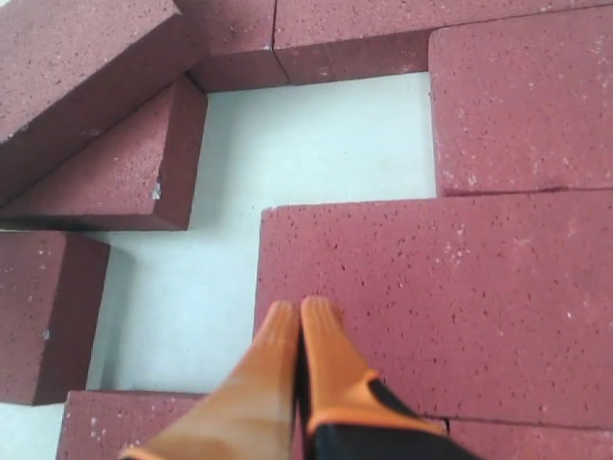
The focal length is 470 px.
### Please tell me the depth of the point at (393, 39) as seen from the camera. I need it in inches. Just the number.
13.1

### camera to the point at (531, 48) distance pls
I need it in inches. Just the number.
11.7

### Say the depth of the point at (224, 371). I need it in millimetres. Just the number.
338

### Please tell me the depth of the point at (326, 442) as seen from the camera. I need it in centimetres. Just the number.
6.3

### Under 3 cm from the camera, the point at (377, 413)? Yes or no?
No.

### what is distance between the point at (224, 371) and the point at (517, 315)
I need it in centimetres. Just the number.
19.9

